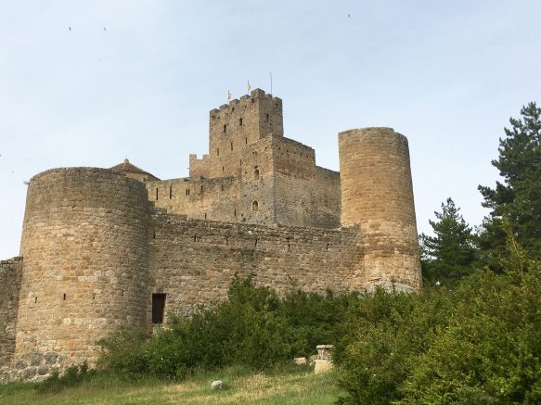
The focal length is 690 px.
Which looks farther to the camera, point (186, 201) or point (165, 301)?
point (186, 201)

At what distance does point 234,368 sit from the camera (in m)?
15.6

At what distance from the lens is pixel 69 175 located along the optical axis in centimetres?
1836

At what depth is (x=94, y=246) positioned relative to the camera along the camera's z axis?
58.4 ft

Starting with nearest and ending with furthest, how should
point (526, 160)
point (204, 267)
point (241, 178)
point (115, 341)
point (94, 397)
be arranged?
point (94, 397) → point (115, 341) → point (204, 267) → point (526, 160) → point (241, 178)

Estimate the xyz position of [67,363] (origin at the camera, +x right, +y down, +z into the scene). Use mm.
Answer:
(-5028, 3998, 16814)

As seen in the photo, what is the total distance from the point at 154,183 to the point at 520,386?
37204 millimetres

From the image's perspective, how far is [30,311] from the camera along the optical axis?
1770 centimetres

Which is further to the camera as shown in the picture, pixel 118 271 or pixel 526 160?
pixel 526 160

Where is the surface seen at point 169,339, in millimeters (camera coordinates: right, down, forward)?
(-2468, 3350, 16694)

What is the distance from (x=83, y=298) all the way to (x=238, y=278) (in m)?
4.83

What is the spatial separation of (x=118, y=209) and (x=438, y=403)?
12487 millimetres

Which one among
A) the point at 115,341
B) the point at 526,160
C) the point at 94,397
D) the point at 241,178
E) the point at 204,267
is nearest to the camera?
the point at 94,397

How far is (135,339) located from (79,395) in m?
2.65

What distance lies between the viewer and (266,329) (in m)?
16.5

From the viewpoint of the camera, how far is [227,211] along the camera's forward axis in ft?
136

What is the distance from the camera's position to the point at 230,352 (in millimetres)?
16405

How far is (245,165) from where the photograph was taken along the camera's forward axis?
138 feet

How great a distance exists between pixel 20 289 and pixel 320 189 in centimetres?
2619

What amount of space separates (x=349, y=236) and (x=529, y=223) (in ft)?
27.8

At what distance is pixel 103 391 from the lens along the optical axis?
15.0m

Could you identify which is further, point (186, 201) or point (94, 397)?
point (186, 201)

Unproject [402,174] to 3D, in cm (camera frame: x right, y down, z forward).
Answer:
(426, -90, 2252)
